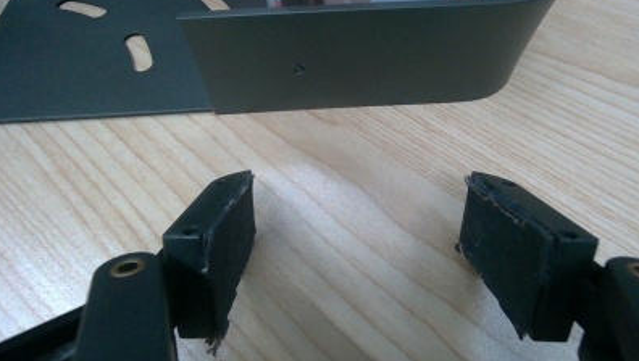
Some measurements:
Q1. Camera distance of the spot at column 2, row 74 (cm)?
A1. 14.1

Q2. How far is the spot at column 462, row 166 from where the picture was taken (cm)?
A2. 11.9

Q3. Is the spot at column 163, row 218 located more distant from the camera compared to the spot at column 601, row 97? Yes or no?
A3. no

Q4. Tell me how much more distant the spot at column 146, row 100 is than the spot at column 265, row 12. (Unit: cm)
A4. 3.6

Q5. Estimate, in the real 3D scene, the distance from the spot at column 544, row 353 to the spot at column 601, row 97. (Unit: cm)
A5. 10.2

